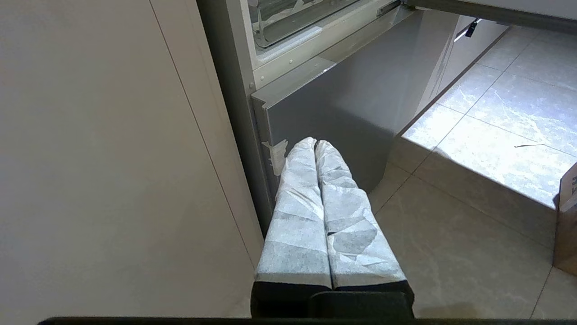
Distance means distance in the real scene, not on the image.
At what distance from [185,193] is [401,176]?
103.3 cm

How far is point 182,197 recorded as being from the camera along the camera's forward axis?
2.121 ft

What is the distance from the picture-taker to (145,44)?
0.44m

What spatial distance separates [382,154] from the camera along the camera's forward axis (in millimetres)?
1213

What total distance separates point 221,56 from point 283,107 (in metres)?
0.16

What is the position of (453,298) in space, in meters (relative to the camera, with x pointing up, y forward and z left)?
(-0.473, 1.037, -0.586)

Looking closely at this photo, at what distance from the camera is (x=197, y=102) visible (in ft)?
1.84

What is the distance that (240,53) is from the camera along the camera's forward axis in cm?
54.5

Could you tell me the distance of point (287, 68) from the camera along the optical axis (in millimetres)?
629

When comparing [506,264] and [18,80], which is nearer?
[18,80]

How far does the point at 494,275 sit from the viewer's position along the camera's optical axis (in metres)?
1.09

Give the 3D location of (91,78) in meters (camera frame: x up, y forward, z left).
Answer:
(0.124, 0.415, 0.281)

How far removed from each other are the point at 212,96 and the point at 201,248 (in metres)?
0.42

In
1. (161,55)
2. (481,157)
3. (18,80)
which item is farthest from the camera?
(481,157)

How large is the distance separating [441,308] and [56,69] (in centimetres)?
122.2

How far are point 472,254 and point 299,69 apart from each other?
101.6 cm

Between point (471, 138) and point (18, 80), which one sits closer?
point (18, 80)

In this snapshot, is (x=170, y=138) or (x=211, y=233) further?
(x=211, y=233)

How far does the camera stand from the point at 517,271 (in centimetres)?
109.3

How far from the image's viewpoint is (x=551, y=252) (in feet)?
3.73

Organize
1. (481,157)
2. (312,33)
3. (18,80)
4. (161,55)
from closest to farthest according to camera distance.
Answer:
(18,80)
(161,55)
(312,33)
(481,157)

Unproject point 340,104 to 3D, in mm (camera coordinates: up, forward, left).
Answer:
(156, 756, -131)

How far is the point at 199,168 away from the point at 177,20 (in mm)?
301
